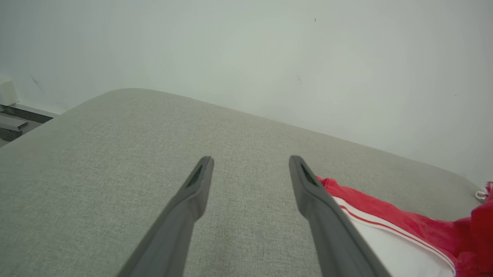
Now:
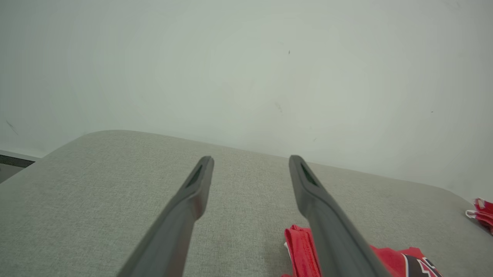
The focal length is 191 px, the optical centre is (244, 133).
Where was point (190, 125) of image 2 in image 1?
[209, 92]
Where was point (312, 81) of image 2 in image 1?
[336, 54]
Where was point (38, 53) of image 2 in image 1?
[64, 9]
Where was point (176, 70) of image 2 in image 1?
[199, 34]
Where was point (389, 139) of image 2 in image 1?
[407, 121]
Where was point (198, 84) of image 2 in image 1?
[220, 49]
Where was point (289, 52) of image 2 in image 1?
[315, 20]
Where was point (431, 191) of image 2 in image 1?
[444, 172]
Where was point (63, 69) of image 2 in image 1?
[88, 26]
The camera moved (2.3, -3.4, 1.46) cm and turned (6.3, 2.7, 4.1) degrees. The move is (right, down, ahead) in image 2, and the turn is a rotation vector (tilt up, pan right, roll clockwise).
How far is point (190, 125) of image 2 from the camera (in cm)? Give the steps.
Same point in image 1: (209, 92)
Lens distortion: small
Corrected for the turn = (209, 92) rotated by (-6.3, -2.7, -4.1) degrees = (198, 116)
Disparity in y = 116 - 125 = -9 px, too small to triangulate
Depth by eye ≈ 63.9 cm
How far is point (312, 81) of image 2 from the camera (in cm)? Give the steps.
Same point in image 1: (336, 54)
Lens distortion: small
Corrected for the turn = (336, 54) rotated by (-6.3, -2.7, -4.1) degrees = (317, 73)
Disparity in y = 73 - 81 = -8 px, too small to triangulate
Depth by eye ≈ 59.2 cm
